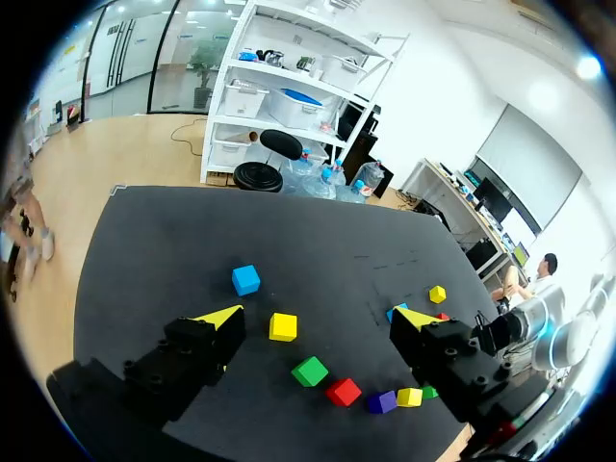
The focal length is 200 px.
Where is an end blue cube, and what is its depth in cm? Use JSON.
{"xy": [246, 281], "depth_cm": 25.6}
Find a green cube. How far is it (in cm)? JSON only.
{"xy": [311, 371], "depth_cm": 20.7}
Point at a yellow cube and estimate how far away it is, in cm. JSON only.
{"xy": [283, 324], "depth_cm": 23.7}
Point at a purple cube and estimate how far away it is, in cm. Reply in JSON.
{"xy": [381, 403], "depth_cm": 19.7}
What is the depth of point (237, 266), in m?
0.30
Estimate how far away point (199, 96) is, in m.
2.16
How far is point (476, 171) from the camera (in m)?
2.55
